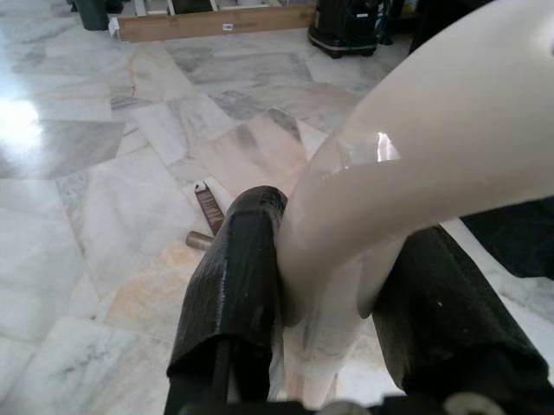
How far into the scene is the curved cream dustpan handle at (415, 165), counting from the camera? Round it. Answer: It's about 8cm away.
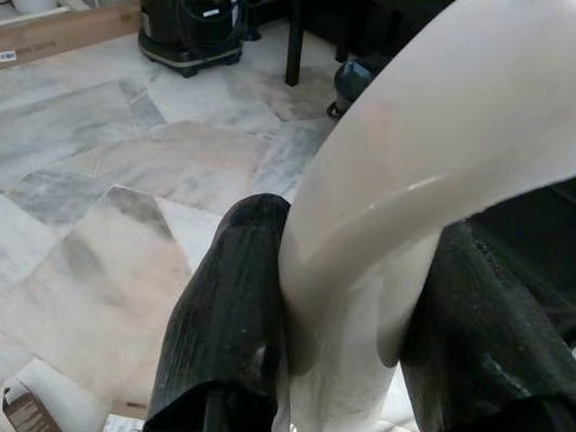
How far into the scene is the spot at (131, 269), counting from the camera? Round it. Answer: It's about 94cm away.
